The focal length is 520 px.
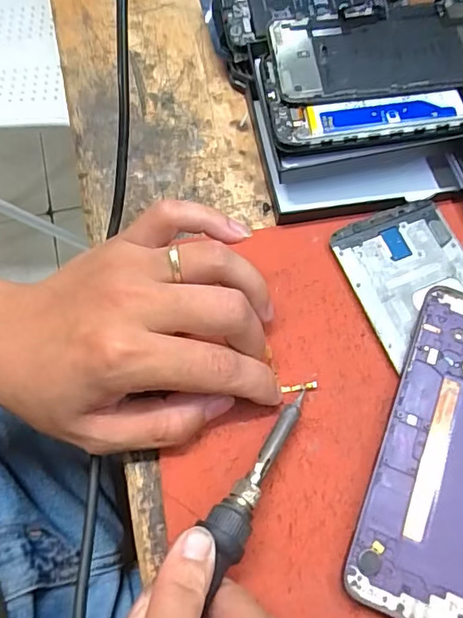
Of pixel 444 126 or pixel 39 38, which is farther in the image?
pixel 39 38

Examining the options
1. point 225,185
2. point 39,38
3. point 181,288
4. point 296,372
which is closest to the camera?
point 181,288

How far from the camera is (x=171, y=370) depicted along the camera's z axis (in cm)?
22.6

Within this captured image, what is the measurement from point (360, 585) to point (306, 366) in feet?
0.33

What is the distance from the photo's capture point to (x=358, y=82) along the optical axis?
0.933 ft

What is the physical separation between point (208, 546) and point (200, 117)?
0.25 meters

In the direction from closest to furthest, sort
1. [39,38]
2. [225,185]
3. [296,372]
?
[296,372]
[225,185]
[39,38]

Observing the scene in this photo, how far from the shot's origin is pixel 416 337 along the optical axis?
270 mm

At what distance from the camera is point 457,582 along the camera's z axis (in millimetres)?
234

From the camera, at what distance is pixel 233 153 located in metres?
0.33

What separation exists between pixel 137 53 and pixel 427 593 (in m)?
0.35

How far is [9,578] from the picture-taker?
35.5 centimetres

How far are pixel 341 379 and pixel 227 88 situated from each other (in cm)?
20.5

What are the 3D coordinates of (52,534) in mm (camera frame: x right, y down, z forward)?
(-128, 162, 401)

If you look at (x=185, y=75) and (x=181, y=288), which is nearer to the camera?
(x=181, y=288)

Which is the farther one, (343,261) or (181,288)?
(343,261)

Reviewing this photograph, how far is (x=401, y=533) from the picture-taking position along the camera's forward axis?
24.2 cm

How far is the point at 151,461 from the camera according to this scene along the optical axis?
26.3 centimetres

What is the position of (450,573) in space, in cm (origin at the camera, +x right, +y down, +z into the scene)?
(9.9, 11.9, 23.5)

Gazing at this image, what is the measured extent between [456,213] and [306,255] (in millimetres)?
97

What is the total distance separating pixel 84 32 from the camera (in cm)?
35.2

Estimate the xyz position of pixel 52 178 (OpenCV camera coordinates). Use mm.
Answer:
(-385, -285, 1139)

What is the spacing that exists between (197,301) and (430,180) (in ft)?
0.58
